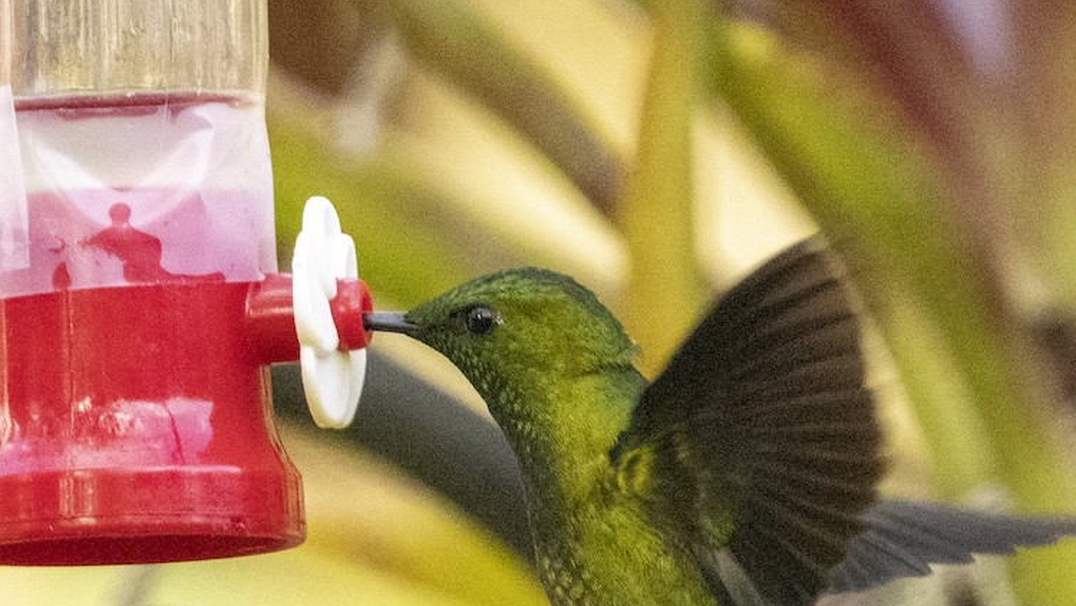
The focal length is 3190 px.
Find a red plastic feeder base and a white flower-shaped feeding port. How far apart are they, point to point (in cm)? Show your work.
Red plastic feeder base: pixel (112, 430), depth ≈ 37.7 cm
White flower-shaped feeding port: pixel (317, 316), depth ≈ 36.3 cm
Gap across the image ≈ 2.7 cm
Depth gap = 37.7 − 36.3 = 1.4 cm
Straight-line distance = √(gap across the image² + depth gap²) = √(2.7² + 1.4²) = 3.0 cm
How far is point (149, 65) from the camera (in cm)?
41.8
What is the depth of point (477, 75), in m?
0.469
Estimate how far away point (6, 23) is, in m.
0.430
